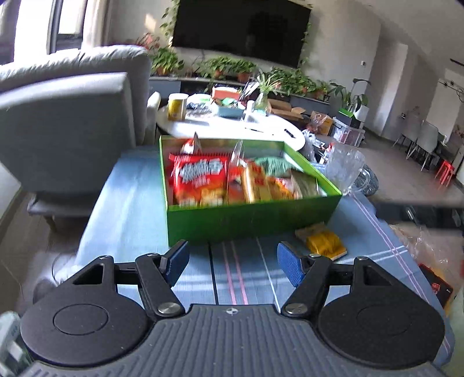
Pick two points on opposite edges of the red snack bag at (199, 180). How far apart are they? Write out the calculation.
Physical size ≈ 7.0 cm
Edges: (174, 180), (225, 181)
Size in the image = sqrt((225 - 174)^2 + (181 - 180)^2) = 51 px
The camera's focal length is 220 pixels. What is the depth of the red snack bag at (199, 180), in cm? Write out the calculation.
Distance = focal length * physical size / size in the image = 220 * 7.0 / 51 = 30.2 cm
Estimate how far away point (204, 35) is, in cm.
194.1
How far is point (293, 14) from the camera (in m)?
1.910
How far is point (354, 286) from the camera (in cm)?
6.6
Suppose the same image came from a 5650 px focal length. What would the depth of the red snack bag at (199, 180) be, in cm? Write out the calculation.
Distance = focal length * physical size / size in the image = 5650 * 7.0 / 51 = 775.5 cm
